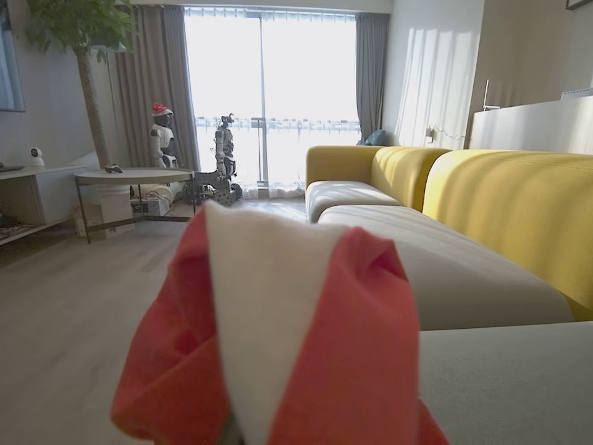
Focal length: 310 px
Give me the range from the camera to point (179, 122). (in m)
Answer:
3.646
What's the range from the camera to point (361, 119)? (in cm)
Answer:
387.1
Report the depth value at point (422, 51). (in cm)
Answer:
257.8
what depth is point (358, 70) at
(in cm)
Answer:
375.5
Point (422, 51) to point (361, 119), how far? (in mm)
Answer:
1329
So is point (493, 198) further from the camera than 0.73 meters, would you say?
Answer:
Yep
